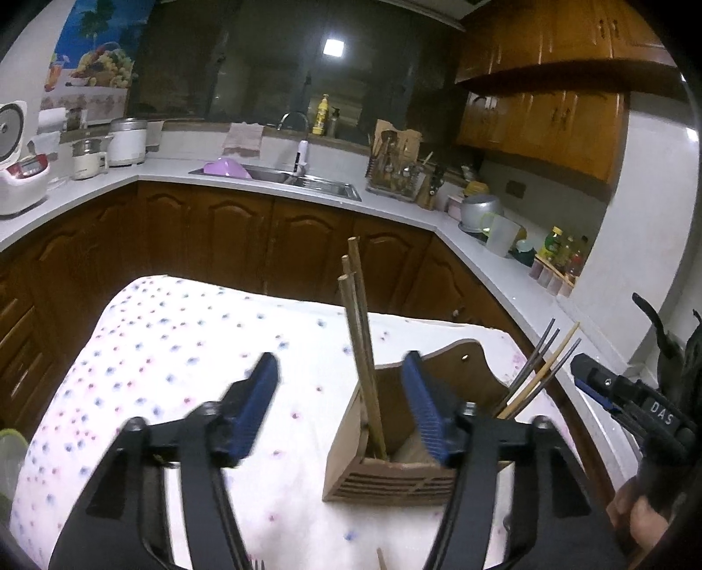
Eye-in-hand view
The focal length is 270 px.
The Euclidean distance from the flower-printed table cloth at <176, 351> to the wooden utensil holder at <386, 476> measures 11.9 inches.
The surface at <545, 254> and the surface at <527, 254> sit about 3.7 inches from each other.
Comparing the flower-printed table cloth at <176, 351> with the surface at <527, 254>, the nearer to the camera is the flower-printed table cloth at <176, 351>.
